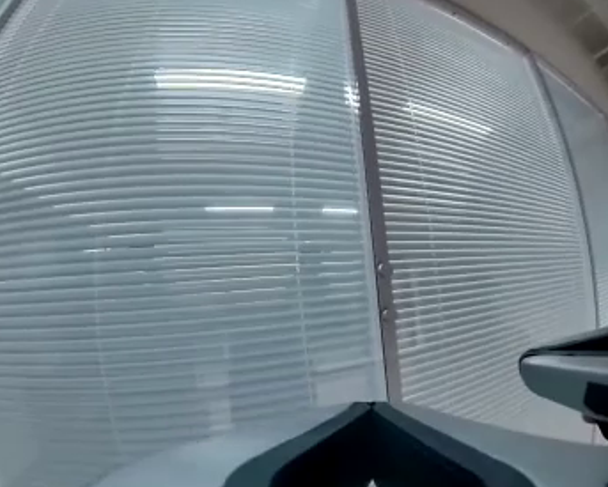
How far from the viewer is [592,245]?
0.79 meters

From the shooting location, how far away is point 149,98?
547 millimetres

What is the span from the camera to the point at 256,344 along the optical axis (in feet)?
1.54

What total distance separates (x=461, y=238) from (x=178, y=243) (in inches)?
25.54

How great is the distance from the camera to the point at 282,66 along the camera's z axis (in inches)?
25.13

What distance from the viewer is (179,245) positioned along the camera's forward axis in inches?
19.23

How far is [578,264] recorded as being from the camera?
0.73m

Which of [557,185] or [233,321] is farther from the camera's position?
[557,185]

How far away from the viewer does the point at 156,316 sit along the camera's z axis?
0.45 meters

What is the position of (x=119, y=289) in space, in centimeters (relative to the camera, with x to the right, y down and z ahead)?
(-32.9, 7.2, 44.5)

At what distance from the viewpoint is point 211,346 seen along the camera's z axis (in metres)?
0.45

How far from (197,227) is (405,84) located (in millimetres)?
701

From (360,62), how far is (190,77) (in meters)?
0.45

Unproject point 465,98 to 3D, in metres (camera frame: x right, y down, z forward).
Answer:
(0.531, -0.533, 0.781)

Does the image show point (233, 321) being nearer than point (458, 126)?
Yes

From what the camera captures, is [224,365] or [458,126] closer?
[224,365]

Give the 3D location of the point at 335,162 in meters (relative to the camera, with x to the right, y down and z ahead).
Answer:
(0.067, -0.184, 0.596)

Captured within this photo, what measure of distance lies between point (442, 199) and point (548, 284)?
0.52 m

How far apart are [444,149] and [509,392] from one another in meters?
0.73

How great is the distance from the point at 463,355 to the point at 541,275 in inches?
18.03

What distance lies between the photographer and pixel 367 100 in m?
0.66
